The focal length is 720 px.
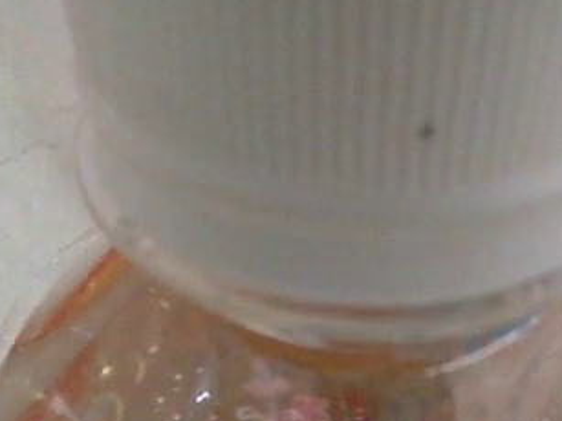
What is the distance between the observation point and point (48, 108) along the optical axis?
325 mm

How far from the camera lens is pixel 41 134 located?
0.319 meters

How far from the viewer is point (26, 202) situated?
1.013 feet

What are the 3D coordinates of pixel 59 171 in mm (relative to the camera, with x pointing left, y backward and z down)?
(97, -322, -17)

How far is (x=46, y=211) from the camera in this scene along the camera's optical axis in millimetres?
314

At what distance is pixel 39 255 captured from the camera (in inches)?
12.13

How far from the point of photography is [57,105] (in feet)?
1.076

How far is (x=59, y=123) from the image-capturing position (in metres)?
0.327

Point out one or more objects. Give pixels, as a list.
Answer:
- white cap (374,26)

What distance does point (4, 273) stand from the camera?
296mm
